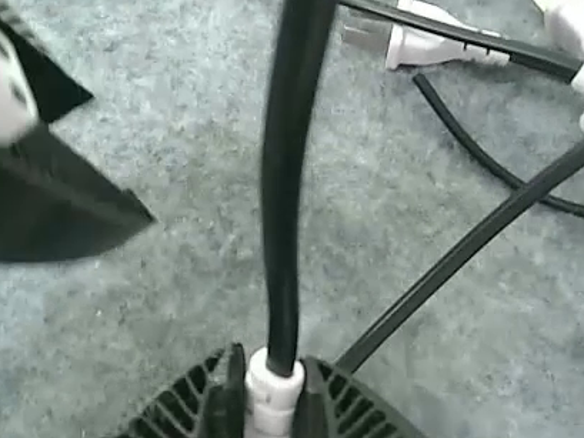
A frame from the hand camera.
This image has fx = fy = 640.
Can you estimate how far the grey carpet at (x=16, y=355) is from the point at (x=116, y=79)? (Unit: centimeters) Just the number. 9.3
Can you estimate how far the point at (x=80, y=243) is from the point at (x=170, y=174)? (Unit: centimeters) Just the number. 8.0
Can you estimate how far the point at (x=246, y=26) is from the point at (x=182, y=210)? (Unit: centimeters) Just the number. 7.2
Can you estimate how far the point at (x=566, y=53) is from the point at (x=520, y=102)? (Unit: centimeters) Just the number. 2.3
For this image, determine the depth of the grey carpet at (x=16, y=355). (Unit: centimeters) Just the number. 17.2
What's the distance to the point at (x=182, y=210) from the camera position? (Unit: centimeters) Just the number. 19.1
